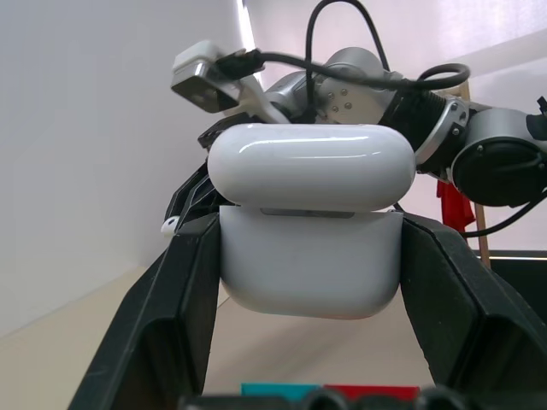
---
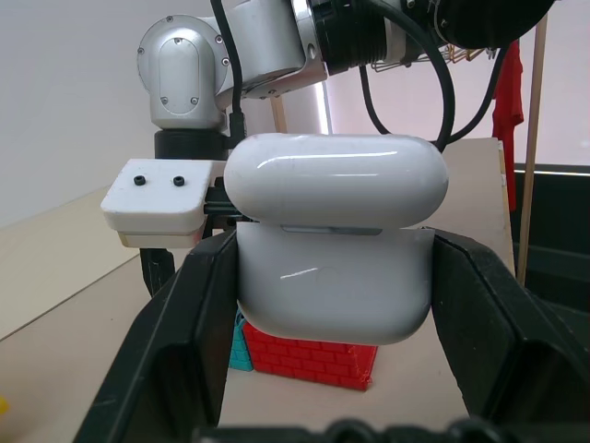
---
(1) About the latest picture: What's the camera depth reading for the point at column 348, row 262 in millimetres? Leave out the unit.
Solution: 88
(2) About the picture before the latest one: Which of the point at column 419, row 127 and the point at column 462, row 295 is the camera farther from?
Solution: point at column 419, row 127
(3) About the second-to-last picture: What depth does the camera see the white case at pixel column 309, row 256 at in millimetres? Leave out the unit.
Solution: 88
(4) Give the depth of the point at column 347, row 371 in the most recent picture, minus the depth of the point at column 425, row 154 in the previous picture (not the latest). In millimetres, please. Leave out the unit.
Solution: -89
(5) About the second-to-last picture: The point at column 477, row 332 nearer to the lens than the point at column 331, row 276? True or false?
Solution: True
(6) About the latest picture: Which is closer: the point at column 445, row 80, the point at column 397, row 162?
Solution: point at column 397, row 162
